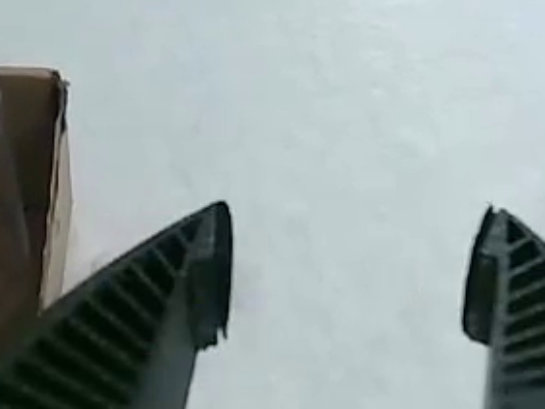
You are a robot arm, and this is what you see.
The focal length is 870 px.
the camera and the point at x=295, y=334 less than 0.42 meters apart? Format: JSON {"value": true}
Estimate how far from the lens the point at x=346, y=97 is. Measure in m. Format: JSON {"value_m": 0.305}
What's the range from the camera to the point at x=231, y=181? Measure in m. Format: JSON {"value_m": 0.276}
The point at x=39, y=192 and the point at x=456, y=136: which is further from the camera? Format: JSON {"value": "point at x=456, y=136"}
Say how far the point at x=295, y=334 is from the point at x=231, y=181. Measure in m. Format: JSON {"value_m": 0.058}
distance from camera to the point at x=357, y=187? Measure in m. Format: JSON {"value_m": 0.279}
